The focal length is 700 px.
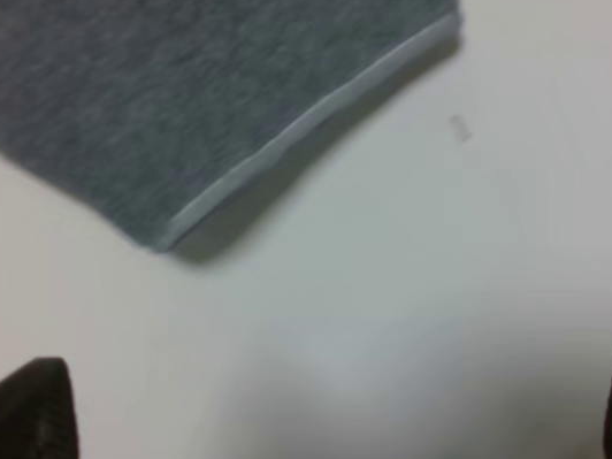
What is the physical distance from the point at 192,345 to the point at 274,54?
0.10 metres

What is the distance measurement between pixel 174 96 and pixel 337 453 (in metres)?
0.14

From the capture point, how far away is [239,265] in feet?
0.79

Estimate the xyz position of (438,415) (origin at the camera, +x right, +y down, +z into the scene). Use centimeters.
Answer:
(4.9, 6.9, 26.0)

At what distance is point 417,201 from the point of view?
237 mm

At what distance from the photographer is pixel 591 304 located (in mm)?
251

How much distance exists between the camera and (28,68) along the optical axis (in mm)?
214

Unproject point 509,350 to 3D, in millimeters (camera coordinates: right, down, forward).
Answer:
(74, 44, 255)

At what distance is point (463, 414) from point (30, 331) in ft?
0.52

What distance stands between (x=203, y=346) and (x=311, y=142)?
8.2cm

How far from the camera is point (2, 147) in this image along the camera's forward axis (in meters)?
0.22

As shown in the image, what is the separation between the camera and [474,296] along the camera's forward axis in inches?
9.77

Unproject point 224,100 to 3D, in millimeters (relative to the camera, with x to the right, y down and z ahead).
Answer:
(-25, -40, 220)

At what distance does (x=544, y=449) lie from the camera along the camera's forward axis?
0.27 meters

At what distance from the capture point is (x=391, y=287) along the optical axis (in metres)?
0.24

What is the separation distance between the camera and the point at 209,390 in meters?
0.25

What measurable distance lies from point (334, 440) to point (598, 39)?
166 mm

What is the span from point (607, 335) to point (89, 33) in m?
0.20
